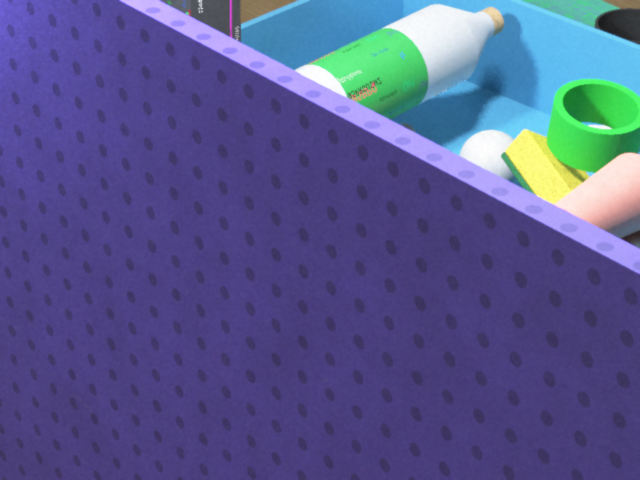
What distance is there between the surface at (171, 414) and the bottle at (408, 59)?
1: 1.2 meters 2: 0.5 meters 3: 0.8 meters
3
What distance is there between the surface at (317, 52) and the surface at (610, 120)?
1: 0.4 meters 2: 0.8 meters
1
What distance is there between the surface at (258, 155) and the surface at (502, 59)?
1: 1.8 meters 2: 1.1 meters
2
